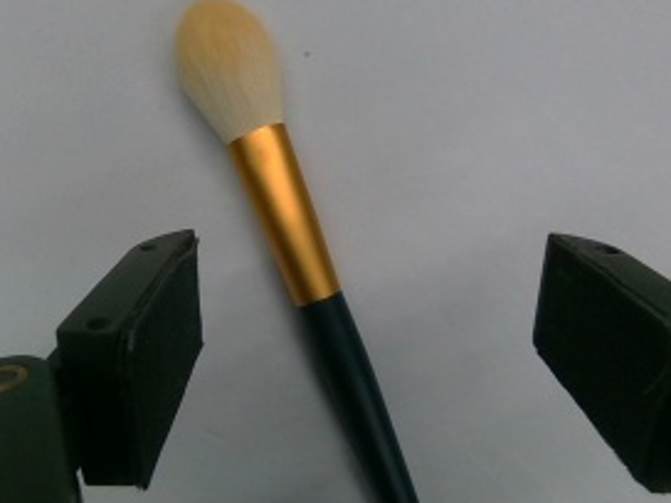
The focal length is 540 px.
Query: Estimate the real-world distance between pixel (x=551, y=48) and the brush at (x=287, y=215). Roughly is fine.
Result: Around 10 centimetres, point to point.
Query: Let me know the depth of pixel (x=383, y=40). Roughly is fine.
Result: It's about 16 centimetres away.
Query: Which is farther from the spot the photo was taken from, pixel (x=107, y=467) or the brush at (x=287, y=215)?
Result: The farther one is the brush at (x=287, y=215).
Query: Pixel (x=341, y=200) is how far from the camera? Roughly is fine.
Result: 16 centimetres or so.
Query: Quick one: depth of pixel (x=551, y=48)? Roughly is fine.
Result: 17 centimetres or so.
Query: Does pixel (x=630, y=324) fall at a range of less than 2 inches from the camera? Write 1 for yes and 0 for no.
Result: 0
